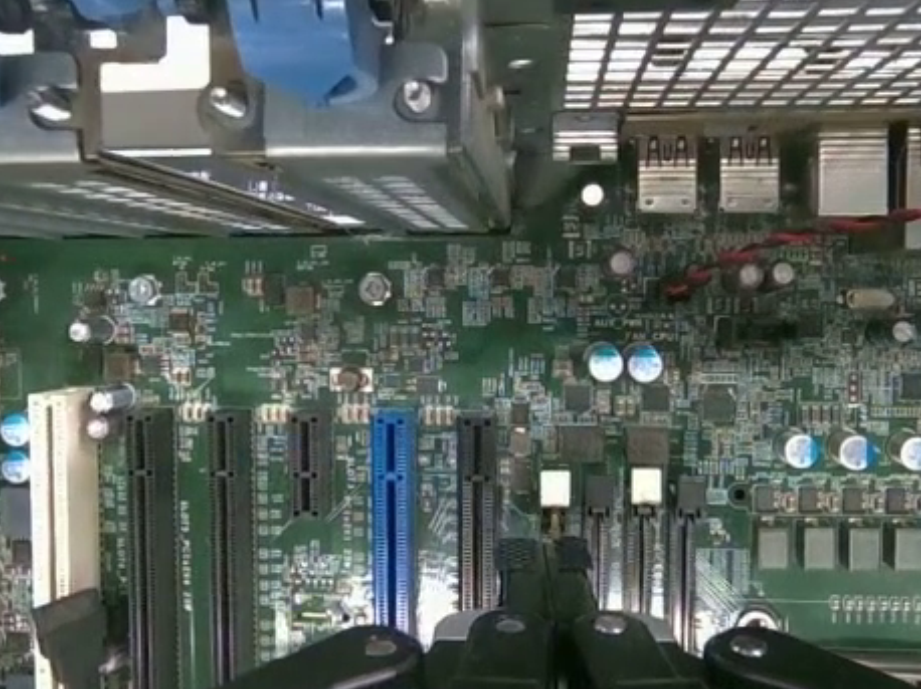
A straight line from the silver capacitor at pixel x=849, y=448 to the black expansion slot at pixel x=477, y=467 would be 0.09 meters long.
